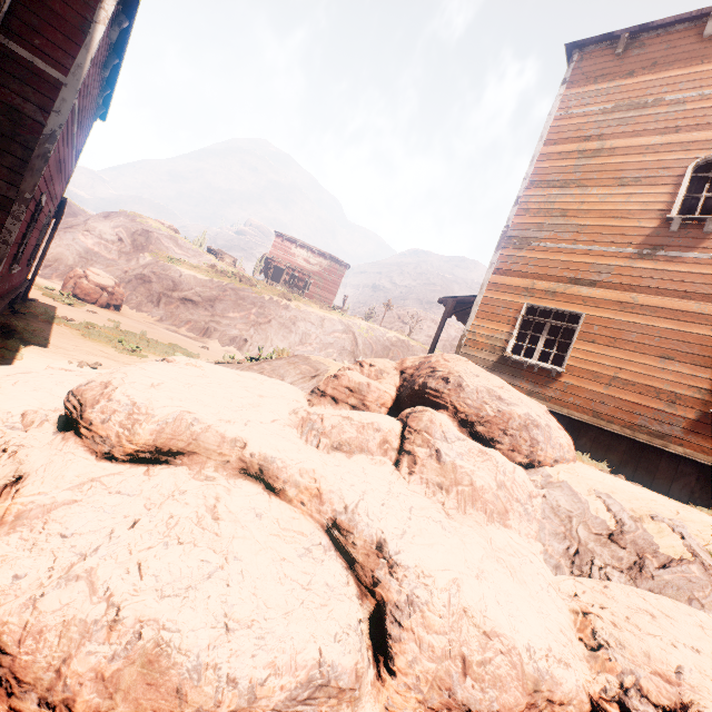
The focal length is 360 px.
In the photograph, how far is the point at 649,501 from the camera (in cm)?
378

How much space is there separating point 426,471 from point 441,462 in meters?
0.18

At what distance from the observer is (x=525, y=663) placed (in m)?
2.14

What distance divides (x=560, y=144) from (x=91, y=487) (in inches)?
498

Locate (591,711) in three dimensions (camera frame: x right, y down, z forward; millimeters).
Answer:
(1452, 2194, 2197)

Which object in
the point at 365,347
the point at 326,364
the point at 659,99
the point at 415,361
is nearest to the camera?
the point at 415,361

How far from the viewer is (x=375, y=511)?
2785mm

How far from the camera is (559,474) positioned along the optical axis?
415 cm

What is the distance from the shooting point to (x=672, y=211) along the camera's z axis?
26.1 ft

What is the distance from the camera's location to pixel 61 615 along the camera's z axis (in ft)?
5.51

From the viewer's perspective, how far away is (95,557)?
76.2 inches

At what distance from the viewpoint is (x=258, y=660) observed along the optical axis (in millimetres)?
1776

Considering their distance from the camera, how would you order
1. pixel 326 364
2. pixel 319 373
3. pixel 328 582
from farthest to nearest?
pixel 326 364
pixel 319 373
pixel 328 582

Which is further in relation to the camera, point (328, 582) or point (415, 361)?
point (415, 361)

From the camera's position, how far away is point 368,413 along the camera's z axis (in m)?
4.41

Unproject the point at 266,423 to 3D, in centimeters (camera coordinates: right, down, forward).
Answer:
(-90, 67, 357)

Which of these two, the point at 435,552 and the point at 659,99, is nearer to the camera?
the point at 435,552

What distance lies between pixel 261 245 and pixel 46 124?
255 ft

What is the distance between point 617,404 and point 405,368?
16.8 ft

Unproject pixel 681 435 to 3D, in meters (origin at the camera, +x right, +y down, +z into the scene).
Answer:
(6.37, 1.56, 6.97)

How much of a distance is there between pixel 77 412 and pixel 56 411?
127cm

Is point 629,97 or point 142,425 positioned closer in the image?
point 142,425

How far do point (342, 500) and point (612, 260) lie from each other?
908 cm
